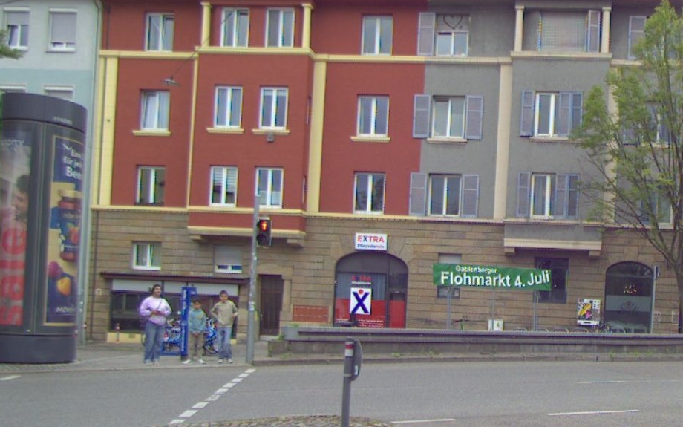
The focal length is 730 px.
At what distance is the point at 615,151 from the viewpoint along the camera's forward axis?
971 inches

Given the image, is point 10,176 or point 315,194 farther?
point 315,194

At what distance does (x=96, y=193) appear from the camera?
35385 millimetres

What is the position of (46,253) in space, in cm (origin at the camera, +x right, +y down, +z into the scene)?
(-537, 79, 1498)

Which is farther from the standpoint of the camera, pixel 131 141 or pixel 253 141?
pixel 131 141

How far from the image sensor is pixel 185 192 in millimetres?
33609

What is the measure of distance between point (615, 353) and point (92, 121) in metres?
25.9

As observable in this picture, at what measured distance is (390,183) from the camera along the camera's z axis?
105 ft

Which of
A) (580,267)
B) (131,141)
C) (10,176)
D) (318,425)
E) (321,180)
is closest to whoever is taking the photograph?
(318,425)

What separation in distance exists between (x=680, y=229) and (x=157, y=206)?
22288 mm

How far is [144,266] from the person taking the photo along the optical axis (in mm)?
34441

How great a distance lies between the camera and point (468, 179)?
101 feet

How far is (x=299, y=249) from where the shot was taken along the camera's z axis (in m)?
32.5

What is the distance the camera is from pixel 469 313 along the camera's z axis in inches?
1186

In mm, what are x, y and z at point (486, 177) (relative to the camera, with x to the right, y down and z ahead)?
(6124, -1490, 30691)

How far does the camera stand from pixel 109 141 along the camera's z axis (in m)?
35.6

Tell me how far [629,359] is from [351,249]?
53.6 ft

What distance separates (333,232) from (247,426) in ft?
82.0

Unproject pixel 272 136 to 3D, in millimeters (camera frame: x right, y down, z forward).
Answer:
(-2713, -3064, 32609)

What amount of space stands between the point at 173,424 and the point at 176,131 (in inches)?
1107

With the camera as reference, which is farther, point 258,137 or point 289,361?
point 258,137

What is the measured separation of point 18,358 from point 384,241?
18.7m

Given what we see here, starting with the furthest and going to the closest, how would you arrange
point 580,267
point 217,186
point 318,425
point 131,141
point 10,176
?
point 217,186 → point 131,141 → point 580,267 → point 10,176 → point 318,425
